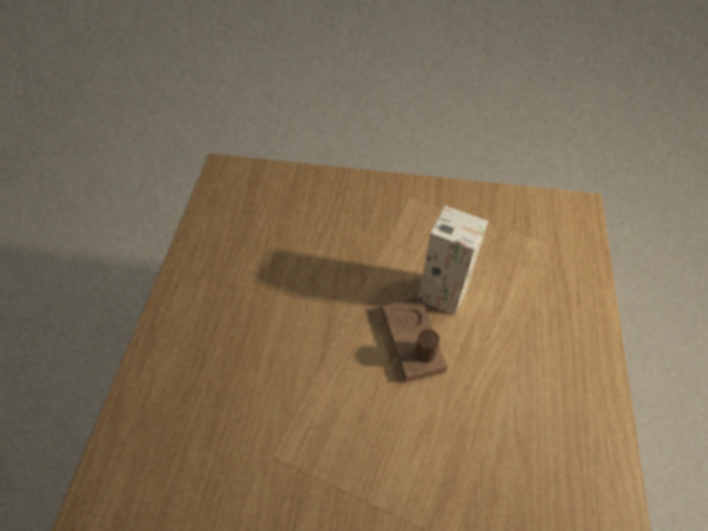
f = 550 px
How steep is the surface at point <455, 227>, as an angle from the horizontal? roughly 0°
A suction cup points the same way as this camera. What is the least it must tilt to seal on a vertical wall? roughly 55°
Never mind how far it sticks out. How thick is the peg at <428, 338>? roughly 2.9 cm
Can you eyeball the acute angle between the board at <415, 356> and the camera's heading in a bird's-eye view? roughly 15°
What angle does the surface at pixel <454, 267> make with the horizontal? roughly 90°
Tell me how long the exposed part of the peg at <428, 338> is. roughly 4.1 cm
